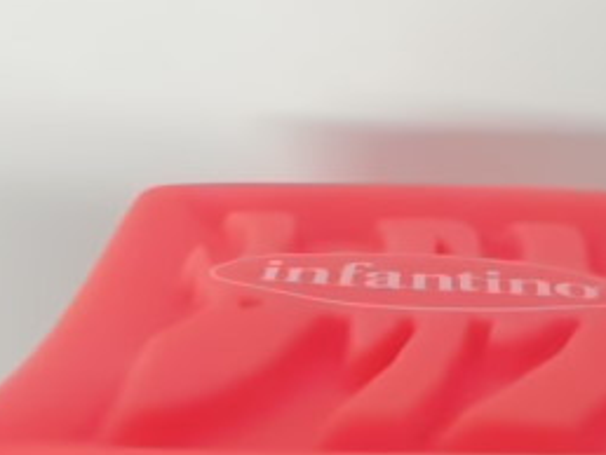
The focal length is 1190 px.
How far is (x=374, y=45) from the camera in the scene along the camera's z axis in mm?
130

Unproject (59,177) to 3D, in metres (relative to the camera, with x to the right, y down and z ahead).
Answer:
(-0.027, -0.006, 0.139)

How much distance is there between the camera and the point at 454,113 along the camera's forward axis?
0.431 feet

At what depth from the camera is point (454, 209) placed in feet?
0.35

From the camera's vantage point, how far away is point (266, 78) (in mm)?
133

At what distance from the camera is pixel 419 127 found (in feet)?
0.43

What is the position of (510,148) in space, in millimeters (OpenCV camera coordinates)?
(23, -9, 132)

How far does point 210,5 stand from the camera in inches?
5.16

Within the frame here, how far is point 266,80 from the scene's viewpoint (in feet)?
0.44

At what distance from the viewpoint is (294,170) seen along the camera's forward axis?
0.444ft

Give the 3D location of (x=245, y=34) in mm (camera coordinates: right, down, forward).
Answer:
(-6, -21, 131)

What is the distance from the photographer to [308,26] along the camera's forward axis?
130 millimetres
